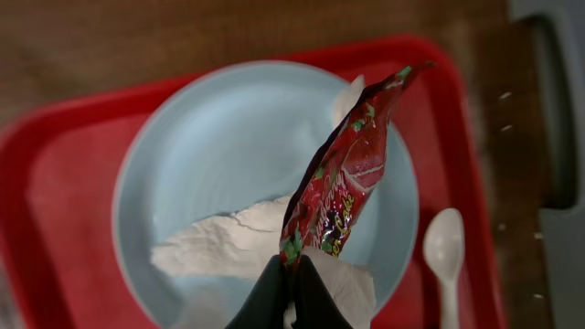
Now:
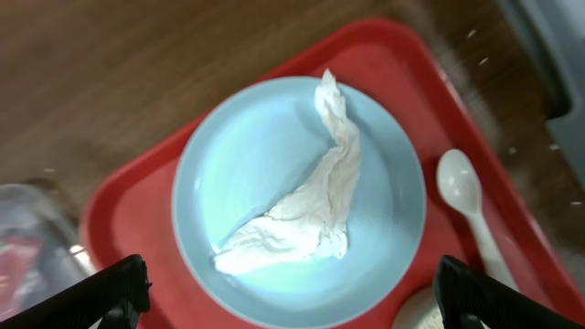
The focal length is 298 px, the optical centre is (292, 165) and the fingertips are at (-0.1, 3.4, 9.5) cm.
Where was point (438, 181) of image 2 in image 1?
[426, 237]
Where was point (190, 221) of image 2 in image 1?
[138, 196]
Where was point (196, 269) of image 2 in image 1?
[124, 254]
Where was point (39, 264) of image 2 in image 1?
out of view
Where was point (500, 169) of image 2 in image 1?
[489, 244]
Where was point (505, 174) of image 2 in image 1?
[493, 251]
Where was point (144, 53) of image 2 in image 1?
out of view
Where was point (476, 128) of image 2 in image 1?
[481, 195]
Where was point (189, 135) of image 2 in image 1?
[172, 92]
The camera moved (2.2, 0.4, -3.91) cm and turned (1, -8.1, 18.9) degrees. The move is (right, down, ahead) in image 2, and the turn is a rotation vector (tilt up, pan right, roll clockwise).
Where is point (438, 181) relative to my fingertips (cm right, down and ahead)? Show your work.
Match in image 1: (426, 237)
Lens distortion: small
Corrected for the turn = (426, 237) rotated by (-1, 8.1, -18.9) degrees = (499, 190)
Shift in x = 499 − 438 = 61 px
Pixels from centre = 499 − 292 = 207 px
Depth = (focal length × move right − pixels from centre × move ahead) ÷ shift = (298 × 2.2 − 207 × (-3.91)) ÷ 61 = (655.6 − (-809.37)) ÷ 61 = 1464.97 ÷ 61 = 24.0 cm
Right of the camera = (x − centre x) × depth ÷ focal length = (438 − 292) × 24.0 ÷ 298 = 11.8 cm
Down from the camera = (y − centre y) × depth ÷ focal length = (181 − 165) × 24.0 ÷ 298 = 1.3 cm
From the fingertips = (right, down, depth) − fingertips = (11.8, 1.3, 24.0) − (-0.1, 3.4, 9.5) = (11.9, -2.1, 14.5) cm
Between the fingers? no
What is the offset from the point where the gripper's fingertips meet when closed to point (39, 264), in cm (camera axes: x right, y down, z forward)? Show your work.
Match in image 1: out of view, so can't triangulate
Estimated depth ≈ 21.6 cm
Right of the camera ≈ -18.6 cm
Down from the camera ≈ 7.3 cm
From the fingertips = (right, down, depth) − fingertips = (-18.6, 7.3, 21.6) − (-0.1, 3.4, 9.5) = (-18.5, 3.9, 12.1) cm
Between the fingers? no
